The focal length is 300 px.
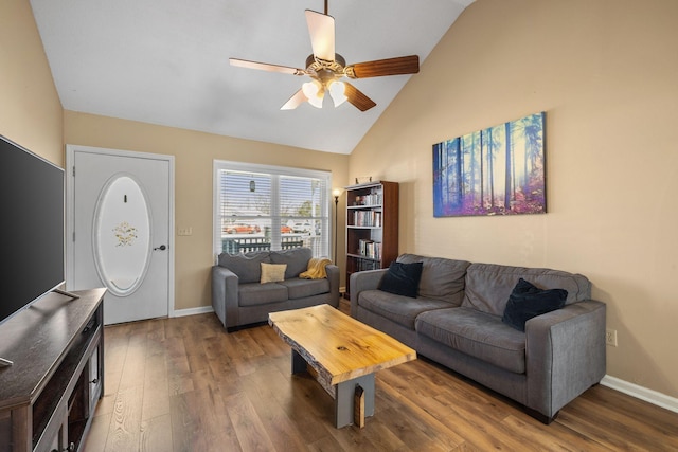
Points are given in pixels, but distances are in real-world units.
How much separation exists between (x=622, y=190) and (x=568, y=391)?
1469mm

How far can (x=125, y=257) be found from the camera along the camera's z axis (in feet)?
11.7

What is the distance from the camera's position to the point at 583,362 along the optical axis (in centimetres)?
202

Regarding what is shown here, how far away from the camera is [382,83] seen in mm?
3873

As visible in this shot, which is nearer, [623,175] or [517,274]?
[623,175]

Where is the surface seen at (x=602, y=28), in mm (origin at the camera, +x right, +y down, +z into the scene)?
(1982, -1492, 2232)

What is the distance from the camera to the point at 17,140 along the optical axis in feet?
6.84

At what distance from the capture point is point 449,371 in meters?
2.49

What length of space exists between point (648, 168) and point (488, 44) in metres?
1.82

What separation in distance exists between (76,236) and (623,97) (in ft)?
17.2

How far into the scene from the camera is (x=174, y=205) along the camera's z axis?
3.80 m

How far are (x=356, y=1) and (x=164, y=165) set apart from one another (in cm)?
289

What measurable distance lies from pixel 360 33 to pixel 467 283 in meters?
2.80

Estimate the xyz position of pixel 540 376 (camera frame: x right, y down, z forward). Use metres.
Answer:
(1.23, 0.91, 1.80)

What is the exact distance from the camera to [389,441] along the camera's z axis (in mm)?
1673

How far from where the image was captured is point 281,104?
3.84 m

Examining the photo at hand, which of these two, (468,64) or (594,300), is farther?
(468,64)

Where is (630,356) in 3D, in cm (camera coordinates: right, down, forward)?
(209, 93, 213)

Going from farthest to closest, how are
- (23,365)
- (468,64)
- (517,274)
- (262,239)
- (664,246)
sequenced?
(262,239) > (468,64) > (517,274) > (664,246) > (23,365)

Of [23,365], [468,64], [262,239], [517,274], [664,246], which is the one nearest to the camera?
[23,365]

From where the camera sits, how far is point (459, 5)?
10.4 feet

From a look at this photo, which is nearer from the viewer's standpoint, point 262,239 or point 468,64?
point 468,64

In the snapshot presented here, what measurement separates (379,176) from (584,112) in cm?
253
